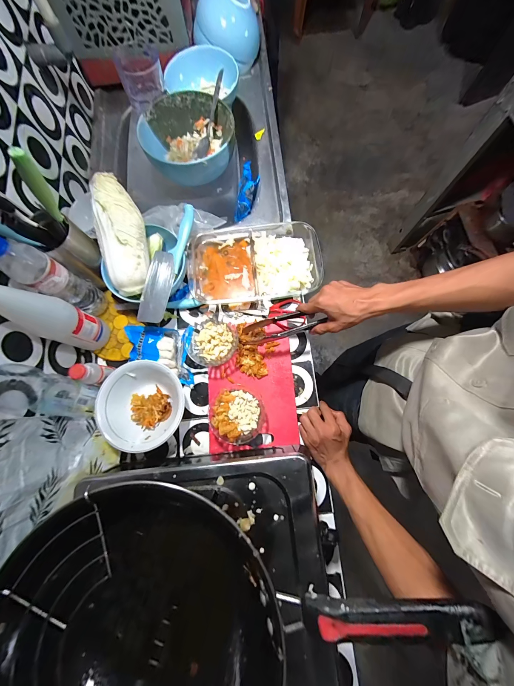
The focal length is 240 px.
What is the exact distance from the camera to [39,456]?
1.359 ft

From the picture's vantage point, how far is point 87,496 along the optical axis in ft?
0.869

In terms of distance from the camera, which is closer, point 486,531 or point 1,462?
point 486,531

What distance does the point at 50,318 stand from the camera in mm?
393

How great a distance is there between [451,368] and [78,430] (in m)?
0.662

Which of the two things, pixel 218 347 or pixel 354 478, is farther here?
pixel 218 347

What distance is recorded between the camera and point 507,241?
1.006 meters

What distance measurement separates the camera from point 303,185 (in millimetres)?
1503

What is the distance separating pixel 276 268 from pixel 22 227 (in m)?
0.462

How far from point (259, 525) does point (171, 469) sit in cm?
17.6

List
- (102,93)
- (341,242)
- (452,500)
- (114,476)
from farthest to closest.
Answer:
(341,242)
(102,93)
(114,476)
(452,500)

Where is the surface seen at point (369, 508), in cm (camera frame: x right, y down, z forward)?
(16.9, 24.8, 35.8)

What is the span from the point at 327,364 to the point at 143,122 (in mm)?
1166

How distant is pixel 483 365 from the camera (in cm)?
31.0

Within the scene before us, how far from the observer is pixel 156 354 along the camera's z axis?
0.510 m

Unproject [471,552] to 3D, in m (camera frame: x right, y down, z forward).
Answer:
(0.168, 0.163, 0.186)

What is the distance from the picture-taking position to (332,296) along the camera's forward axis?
1.294ft

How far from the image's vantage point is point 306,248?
0.544 meters

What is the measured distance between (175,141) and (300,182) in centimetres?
117.7

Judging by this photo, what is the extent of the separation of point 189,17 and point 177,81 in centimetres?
36.1

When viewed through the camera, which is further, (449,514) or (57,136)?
(57,136)

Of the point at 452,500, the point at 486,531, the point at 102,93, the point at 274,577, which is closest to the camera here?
the point at 486,531

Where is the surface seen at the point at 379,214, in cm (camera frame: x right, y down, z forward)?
(74.0, -77.6, 143.7)
